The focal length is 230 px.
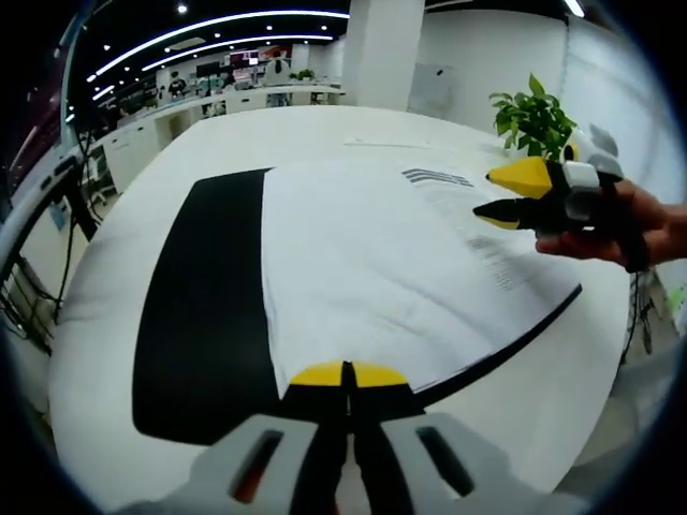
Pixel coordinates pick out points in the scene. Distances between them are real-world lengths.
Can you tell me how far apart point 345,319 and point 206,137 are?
1.953 feet

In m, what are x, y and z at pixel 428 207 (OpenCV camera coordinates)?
(0.094, -0.057, 0.243)

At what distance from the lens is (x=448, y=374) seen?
0.374 feet

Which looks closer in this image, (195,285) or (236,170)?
(195,285)

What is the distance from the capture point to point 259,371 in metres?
0.114

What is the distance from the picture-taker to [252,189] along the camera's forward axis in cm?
25.4

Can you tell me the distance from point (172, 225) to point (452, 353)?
0.953ft

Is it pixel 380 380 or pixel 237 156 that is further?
pixel 237 156

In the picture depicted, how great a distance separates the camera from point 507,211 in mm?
168

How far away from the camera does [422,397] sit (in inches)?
4.35

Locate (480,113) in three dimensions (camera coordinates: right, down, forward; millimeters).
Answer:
(1635, -1762, 1981)

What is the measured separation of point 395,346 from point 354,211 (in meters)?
0.141

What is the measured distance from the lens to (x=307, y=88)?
198.8 cm

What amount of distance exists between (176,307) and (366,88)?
9.552 feet

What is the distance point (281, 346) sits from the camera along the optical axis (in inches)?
4.88

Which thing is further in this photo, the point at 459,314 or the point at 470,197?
the point at 470,197

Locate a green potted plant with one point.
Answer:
(531, 117)

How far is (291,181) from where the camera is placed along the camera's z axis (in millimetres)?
267
